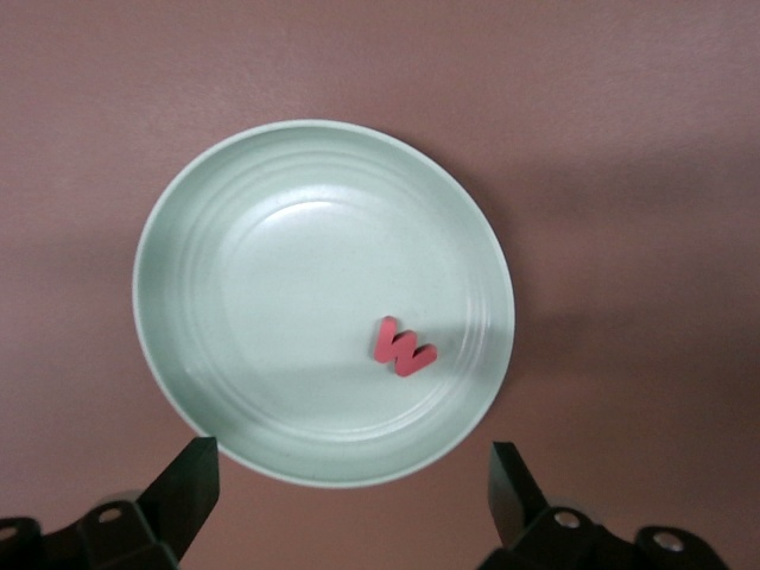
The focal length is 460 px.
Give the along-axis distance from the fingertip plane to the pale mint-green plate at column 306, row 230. 3.6 inches
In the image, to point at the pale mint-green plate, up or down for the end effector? up
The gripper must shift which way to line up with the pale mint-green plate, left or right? left
